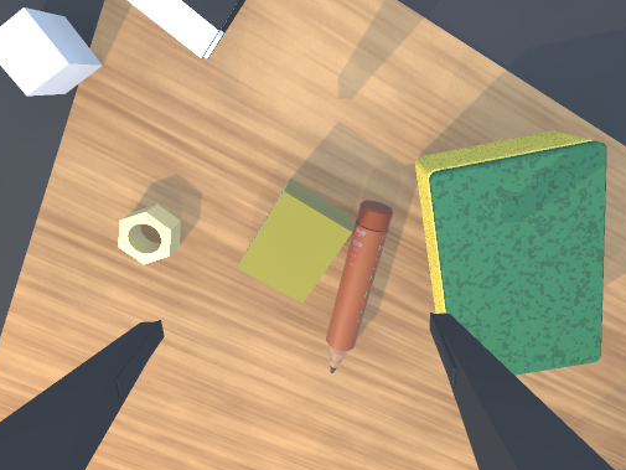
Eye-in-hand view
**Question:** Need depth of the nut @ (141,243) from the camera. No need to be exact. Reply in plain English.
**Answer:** It's roughly 216 mm from the lens.

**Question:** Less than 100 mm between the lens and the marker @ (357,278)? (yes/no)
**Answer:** No.

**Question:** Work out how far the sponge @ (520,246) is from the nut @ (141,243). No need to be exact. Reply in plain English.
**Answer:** Somewhere around 188 mm.

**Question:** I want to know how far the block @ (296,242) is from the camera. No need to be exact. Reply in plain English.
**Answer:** I'd estimate 190 mm.

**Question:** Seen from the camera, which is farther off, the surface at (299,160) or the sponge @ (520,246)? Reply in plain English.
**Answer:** The surface at (299,160) is more distant.

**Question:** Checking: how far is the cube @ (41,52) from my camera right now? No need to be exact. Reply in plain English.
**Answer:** Around 166 mm.

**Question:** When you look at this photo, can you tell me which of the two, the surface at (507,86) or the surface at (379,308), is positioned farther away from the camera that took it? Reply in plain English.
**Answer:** The surface at (379,308), it's more distant.

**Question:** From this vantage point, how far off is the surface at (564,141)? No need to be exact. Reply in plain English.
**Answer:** 159 mm or so.

